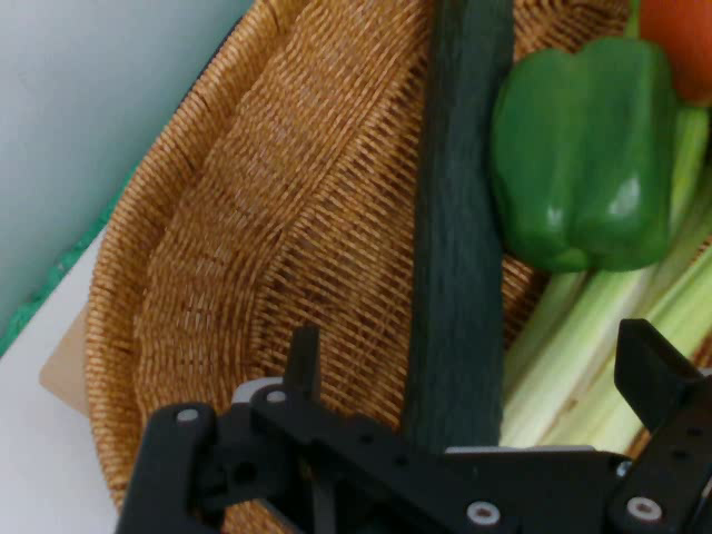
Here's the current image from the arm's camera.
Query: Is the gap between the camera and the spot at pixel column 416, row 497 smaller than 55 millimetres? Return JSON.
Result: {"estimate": false}
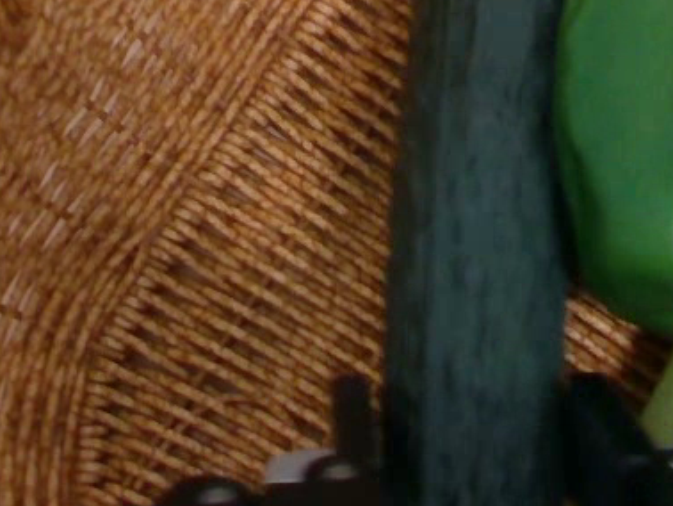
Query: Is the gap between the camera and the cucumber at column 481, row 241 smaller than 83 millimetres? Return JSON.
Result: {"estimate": false}
